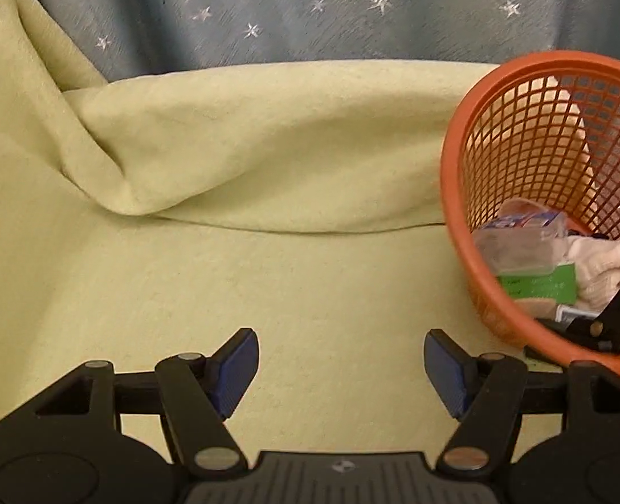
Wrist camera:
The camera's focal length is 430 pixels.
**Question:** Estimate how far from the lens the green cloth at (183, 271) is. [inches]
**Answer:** Roughly 18.3 inches.

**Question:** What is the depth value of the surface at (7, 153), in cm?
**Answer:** Roughly 31.2 centimeters.

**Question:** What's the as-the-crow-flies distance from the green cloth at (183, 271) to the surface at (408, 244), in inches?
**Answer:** Roughly 9.8 inches.

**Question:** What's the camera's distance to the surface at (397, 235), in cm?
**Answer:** Roughly 46.0 centimeters.

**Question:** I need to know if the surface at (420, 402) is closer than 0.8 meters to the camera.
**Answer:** Yes.

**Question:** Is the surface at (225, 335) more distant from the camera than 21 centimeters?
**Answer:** Yes.

